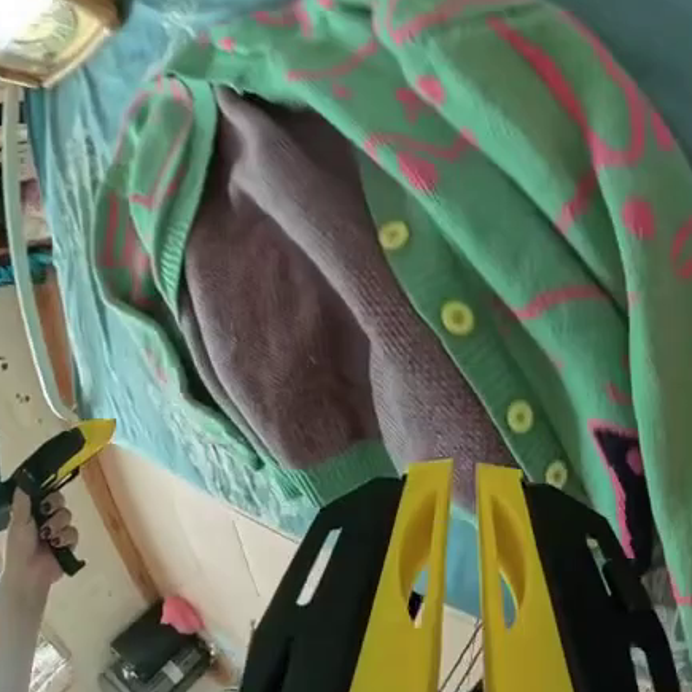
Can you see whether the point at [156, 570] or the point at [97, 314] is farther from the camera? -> the point at [156, 570]
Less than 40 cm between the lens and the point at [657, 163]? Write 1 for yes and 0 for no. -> 1
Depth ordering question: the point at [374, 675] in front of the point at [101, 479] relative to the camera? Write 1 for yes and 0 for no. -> 1
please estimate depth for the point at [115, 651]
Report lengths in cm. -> roughly 311.9 cm
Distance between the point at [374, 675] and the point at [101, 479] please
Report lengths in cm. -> roughly 382.0 cm
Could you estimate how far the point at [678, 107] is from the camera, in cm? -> roughly 22.9 cm
